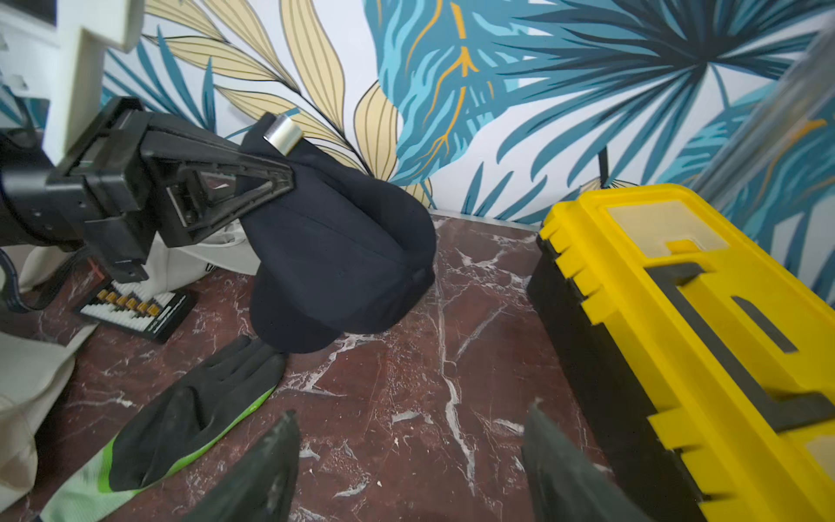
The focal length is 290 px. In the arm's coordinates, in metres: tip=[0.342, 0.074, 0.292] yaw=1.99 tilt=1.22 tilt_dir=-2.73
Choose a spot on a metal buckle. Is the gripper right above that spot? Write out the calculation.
Metal buckle: pixel (282, 132)
Going straight down, the gripper lands at: (401, 512)
Error right in the image ≈ -0.088 m
Error up in the image ≈ 0.157 m
Image right, in the arm's axes = (cos(yaw), sin(yaw)) = (cos(1.99), sin(1.99)) = (-0.407, 0.913)
Image up, in the arm's axes = (-sin(yaw), cos(yaw)) = (-0.913, -0.407)
Move = error right * image right + error up * image up = -0.088 * (-0.407, 0.913) + 0.157 * (-0.913, -0.407) = (-0.108, -0.144) m
Target = tip + move = (0.342, 0.074) + (-0.108, -0.144) = (0.234, -0.070) m
Distance to move = sqrt((-0.108)^2 + (-0.144)^2) = 0.180 m
Lined up (within 0.02 m)? 0.180 >= 0.02, so no
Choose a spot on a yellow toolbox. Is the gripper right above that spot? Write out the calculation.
Yellow toolbox: pixel (677, 316)
Going straight down, the gripper lands at: (401, 512)
Error right in the image ≈ 0.217 m
Error up in the image ≈ 0.105 m
Image right, in the arm's axes = (cos(yaw), sin(yaw)) = (cos(1.99), sin(1.99)) = (-0.407, 0.913)
Image up, in the arm's axes = (-sin(yaw), cos(yaw)) = (-0.913, -0.407)
Move = error right * image right + error up * image up = 0.217 * (-0.407, 0.913) + 0.105 * (-0.913, -0.407) = (-0.184, 0.155) m
Target = tip + move = (0.342, 0.074) + (-0.184, 0.155) = (0.158, 0.229) m
Distance to move = sqrt((-0.184)^2 + 0.155^2) = 0.241 m
Lined up (within 0.02 m)? 0.241 >= 0.02, so no
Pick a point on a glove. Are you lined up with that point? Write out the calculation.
Glove: pixel (189, 406)
Going straight down, the gripper lands at: (401, 512)
Error right in the image ≈ -0.246 m
Error up in the image ≈ 0.082 m
Image right, in the arm's axes = (cos(yaw), sin(yaw)) = (cos(1.99), sin(1.99)) = (-0.407, 0.913)
Image up, in the arm's axes = (-sin(yaw), cos(yaw)) = (-0.913, -0.407)
Move = error right * image right + error up * image up = -0.246 * (-0.407, 0.913) + 0.082 * (-0.913, -0.407) = (0.025, -0.258) m
Target = tip + move = (0.342, 0.074) + (0.025, -0.258) = (0.367, -0.184) m
Distance to move = sqrt(0.025^2 + (-0.258)^2) = 0.259 m
Lined up (within 0.02 m)? 0.259 >= 0.02, so no
